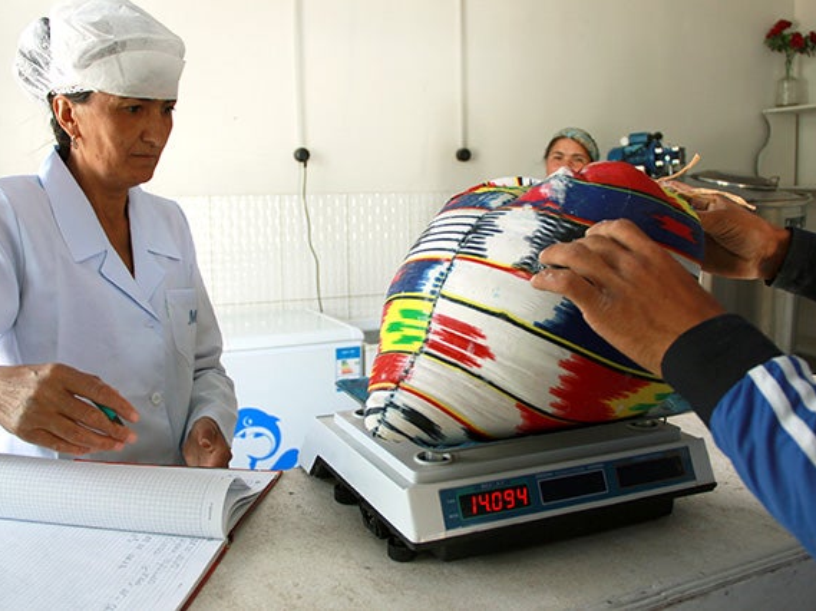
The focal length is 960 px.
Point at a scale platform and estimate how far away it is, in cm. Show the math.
Location: (506, 482)
Opposite edges: (306, 471), (713, 476)
Size in the image = √((713 - 306)² + (476 - 471)²) = 407 px
True size ≈ 41.1 cm
Distance from the camera = focal length × true size / size in the image = 960 × 41.1 / 407 = 96.9 cm
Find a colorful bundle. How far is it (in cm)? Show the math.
Location: (509, 323)
Opposite edges: (375, 435), (658, 185)
Size in the image = √((658 - 375)² + (435 - 185)²) = 378 px
True size ≈ 35.9 cm
Distance from the camera = focal length × true size / size in the image = 960 × 35.9 / 378 = 91.2 cm
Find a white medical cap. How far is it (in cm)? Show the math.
Location: (99, 50)
Opposite edges: (19, 46), (182, 55)
Size in the image = √((182 - 19)² + (55 - 46)²) = 163 px
True size ≈ 22.3 cm
Distance from the camera = focal length × true size / size in the image = 960 × 22.3 / 163 = 131.3 cm
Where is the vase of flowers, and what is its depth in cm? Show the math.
Location: (790, 52)
Opposite edges: (785, 105), (799, 32)
Size in the image = √((799 - 785)² + (105 - 32)²) = 74 px
True size ≈ 28.5 cm
Distance from the camera = focal length × true size / size in the image = 960 × 28.5 / 74 = 369.7 cm
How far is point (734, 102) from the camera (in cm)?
368.1
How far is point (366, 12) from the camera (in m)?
2.90
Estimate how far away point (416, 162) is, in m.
3.03
